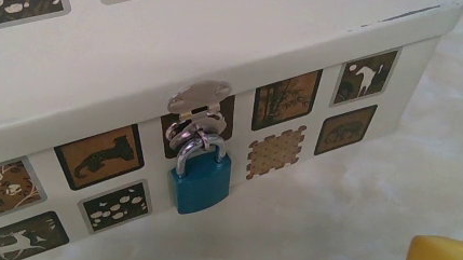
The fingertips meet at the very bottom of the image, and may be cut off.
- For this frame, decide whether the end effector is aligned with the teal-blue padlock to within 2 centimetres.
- No
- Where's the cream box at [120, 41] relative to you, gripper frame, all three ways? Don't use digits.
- Left by three centimetres / up by three centimetres / forward by seven centimetres
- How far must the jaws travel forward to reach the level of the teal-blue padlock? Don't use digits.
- Seven centimetres
